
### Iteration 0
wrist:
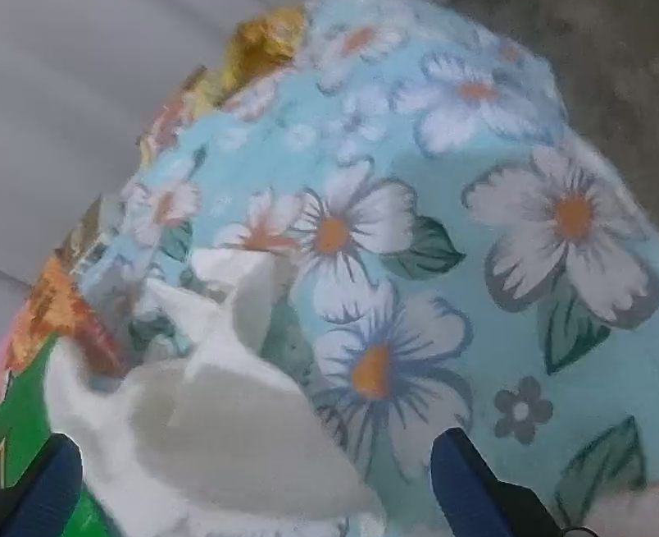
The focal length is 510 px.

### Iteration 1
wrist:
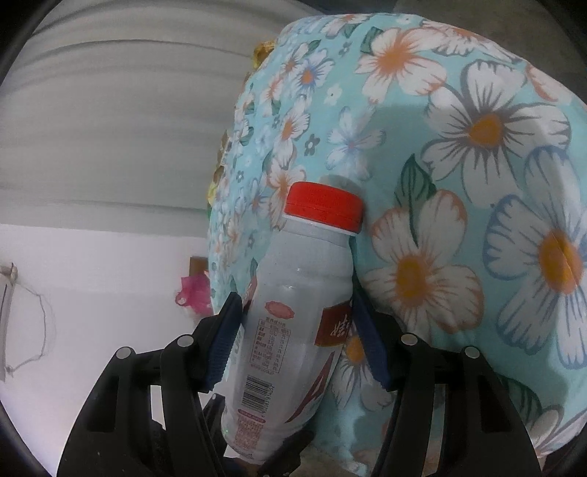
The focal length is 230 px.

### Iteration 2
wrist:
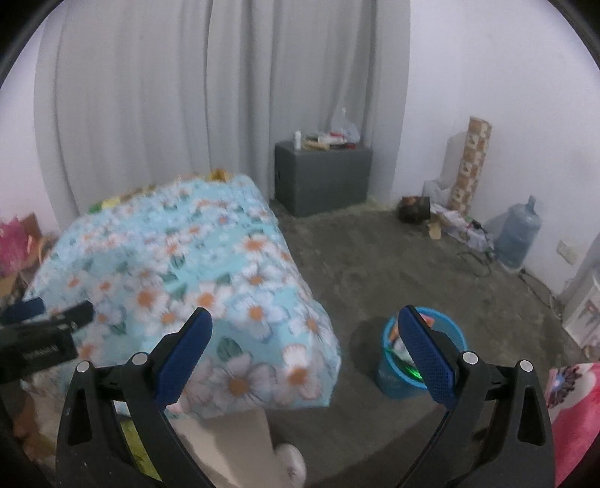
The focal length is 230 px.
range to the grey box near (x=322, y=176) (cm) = 122
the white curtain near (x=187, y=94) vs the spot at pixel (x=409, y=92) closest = white curtain near (x=187, y=94)
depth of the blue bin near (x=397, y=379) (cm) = 46
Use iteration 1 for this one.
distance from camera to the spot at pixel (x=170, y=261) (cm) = 94
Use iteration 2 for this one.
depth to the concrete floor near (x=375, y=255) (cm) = 106
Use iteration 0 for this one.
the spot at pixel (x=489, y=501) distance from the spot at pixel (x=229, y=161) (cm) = 21
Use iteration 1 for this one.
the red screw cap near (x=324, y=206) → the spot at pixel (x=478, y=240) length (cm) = 6
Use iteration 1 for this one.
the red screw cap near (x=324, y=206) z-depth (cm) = 10
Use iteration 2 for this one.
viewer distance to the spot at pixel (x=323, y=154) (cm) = 115
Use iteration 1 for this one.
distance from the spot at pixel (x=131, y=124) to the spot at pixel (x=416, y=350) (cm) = 123
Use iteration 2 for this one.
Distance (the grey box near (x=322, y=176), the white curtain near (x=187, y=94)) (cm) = 85
